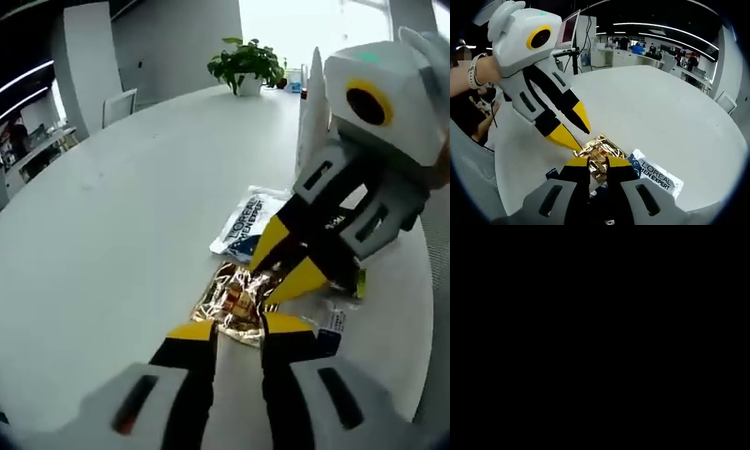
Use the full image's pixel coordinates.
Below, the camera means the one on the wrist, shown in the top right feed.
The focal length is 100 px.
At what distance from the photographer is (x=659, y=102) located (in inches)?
10.91

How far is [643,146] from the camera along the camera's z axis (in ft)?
0.522

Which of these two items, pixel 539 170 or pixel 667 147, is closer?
pixel 539 170

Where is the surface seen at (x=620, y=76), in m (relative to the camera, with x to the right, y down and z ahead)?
(0.104, -0.177, 0.454)

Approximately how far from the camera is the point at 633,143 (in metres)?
0.166

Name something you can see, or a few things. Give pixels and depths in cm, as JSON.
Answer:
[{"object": "white round table", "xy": [651, 117], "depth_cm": 22.2}, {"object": "white label", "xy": [663, 179], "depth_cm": 10.2}, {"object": "crinkled gold foil packet", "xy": [599, 148], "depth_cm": 15.8}]

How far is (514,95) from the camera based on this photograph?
0.242ft

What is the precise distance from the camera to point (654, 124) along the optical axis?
201 mm

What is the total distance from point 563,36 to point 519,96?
2.061 ft

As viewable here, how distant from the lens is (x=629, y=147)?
159 millimetres

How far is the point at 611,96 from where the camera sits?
0.967 feet

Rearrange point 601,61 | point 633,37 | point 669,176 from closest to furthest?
1. point 669,176
2. point 601,61
3. point 633,37

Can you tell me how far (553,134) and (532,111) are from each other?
33mm

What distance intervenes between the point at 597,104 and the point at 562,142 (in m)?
0.169

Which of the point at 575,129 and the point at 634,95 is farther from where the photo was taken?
the point at 634,95

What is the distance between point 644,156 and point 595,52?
11.804 feet

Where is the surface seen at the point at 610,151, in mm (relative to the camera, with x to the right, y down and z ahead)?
(19, 63, 154)

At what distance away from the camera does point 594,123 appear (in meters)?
0.206
